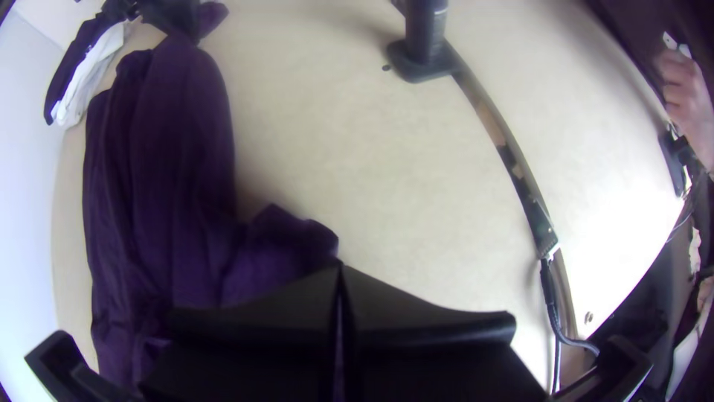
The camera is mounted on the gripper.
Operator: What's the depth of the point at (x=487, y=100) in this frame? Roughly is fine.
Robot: 154 mm
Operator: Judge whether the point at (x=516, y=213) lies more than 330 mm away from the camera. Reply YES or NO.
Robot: NO
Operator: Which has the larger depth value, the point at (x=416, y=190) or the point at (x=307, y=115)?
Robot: the point at (x=307, y=115)
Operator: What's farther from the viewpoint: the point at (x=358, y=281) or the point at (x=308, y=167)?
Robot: the point at (x=308, y=167)
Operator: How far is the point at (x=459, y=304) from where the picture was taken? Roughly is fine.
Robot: 133 mm
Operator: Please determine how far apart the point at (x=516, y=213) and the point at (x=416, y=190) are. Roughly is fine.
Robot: 70 mm
